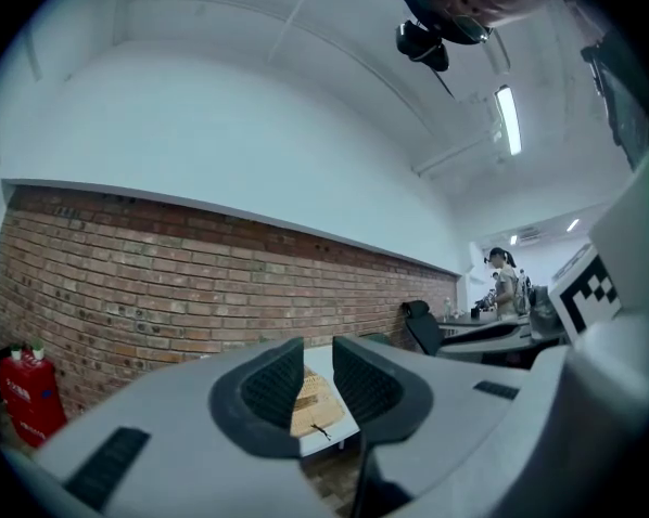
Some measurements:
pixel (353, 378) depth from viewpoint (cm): 8.2
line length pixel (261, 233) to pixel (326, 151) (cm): 75.5
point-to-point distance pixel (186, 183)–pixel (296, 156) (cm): 62.8
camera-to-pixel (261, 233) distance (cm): 83.5
